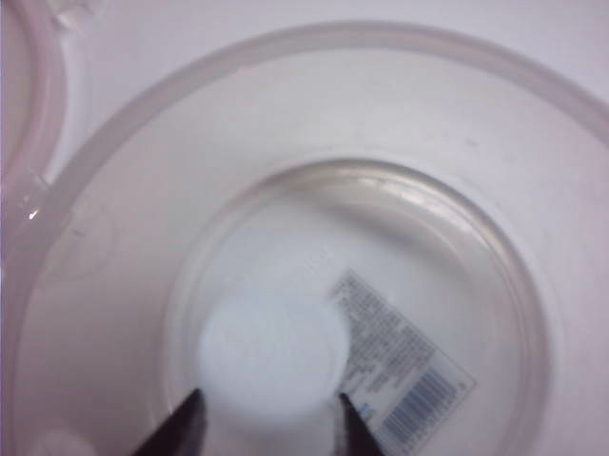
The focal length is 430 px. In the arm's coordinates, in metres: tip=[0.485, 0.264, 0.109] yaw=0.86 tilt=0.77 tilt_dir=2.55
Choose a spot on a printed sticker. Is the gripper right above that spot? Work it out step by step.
Printed sticker: at (409, 371)
Spot straight below the gripper: (306, 366)
Error right in the picture ≈ 0.035 m
Error up in the picture ≈ -0.001 m
Picture right, in the arm's axes = (cos(yaw), sin(yaw)) = (cos(0.86), sin(0.86)) = (0.652, 0.758)
Picture up, in the arm's axes = (-sin(yaw), cos(yaw)) = (-0.758, 0.652)
Move = error right × picture right + error up × picture up = 0.035 × (0.652, 0.758) + (-0.001) × (-0.758, 0.652) = (0.024, 0.026) m
New position = tip + move = (0.485, 0.264) + (0.024, 0.026) = (0.509, 0.290) m
Length of the move = √(0.024² + 0.026²) = 0.035 m
Lined up (within 0.02 m)? 0.035 ≥ 0.02, so no
